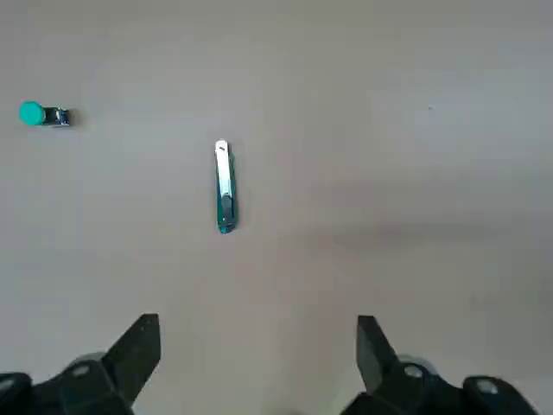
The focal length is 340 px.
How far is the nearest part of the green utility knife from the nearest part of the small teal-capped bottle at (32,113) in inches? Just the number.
10.6

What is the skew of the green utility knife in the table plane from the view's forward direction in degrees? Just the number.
2

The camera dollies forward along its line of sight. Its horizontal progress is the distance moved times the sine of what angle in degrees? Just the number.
8

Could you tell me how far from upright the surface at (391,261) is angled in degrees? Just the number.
90

